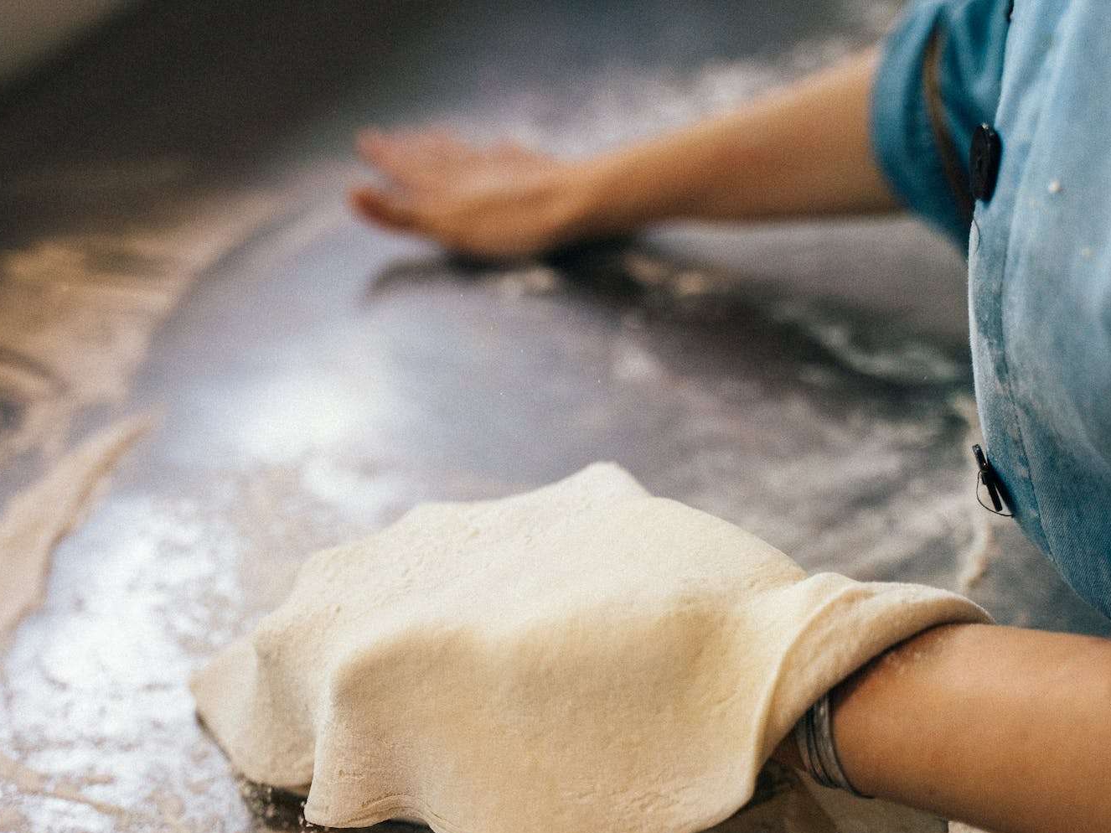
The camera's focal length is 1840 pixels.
The z-distance from the camera to the pizza dough near (553, 672) is 604 mm.
